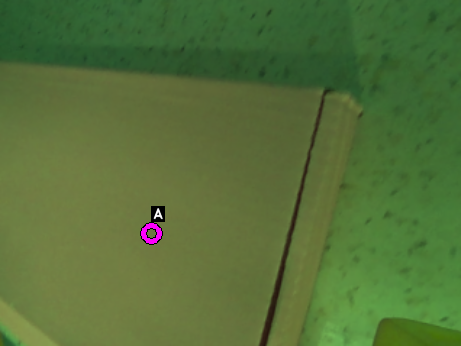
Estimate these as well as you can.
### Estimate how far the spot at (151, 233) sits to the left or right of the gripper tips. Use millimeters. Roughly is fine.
Left: 13 mm.

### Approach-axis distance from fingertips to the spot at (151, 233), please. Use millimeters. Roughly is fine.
55 mm.

